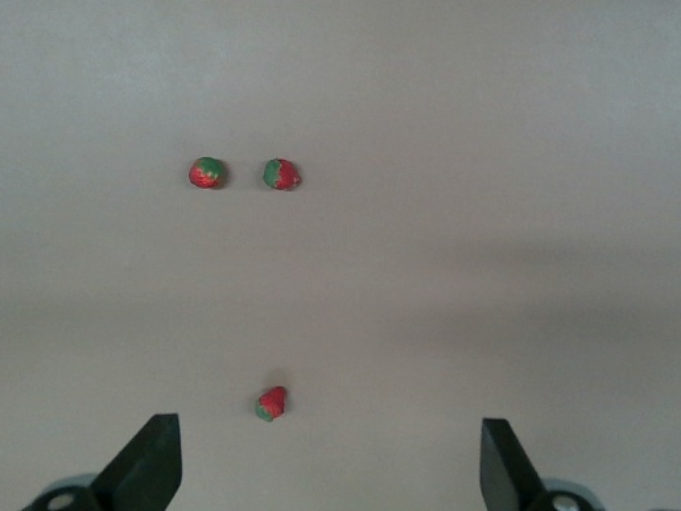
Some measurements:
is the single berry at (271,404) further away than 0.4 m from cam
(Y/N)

Y

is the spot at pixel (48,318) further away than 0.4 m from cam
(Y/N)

Y

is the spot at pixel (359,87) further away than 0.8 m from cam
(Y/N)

N

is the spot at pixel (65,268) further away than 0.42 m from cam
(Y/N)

Y

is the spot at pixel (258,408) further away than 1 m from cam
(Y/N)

N

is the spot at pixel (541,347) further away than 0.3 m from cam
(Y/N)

Y

